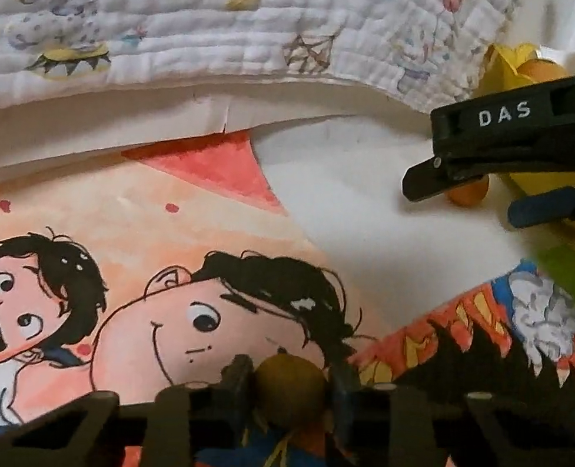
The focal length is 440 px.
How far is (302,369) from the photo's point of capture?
0.145 metres

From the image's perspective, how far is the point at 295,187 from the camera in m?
0.277

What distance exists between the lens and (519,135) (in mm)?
141

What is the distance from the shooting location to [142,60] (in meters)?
0.181

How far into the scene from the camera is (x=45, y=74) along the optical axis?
0.499 feet

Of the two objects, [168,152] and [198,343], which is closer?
[198,343]

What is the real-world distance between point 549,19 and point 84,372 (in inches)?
19.14

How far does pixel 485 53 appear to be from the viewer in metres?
0.287

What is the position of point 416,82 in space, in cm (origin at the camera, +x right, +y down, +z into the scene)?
(8.6, -10.2, 27.2)

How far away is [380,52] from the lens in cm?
24.6

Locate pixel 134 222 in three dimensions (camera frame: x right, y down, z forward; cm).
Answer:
(-8.3, -0.7, 22.6)

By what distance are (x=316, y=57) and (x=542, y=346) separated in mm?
205

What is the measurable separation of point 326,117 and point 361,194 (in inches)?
2.39

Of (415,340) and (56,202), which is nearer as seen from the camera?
(415,340)

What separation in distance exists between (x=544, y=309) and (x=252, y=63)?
0.218m

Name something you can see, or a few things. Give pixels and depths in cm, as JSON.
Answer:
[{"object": "cartoon poster", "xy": [51, 290], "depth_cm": 18.3}, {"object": "small brown round fruit", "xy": [289, 383], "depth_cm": 14.0}]

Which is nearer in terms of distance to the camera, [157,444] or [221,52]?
[157,444]

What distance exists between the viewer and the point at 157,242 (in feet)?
0.721
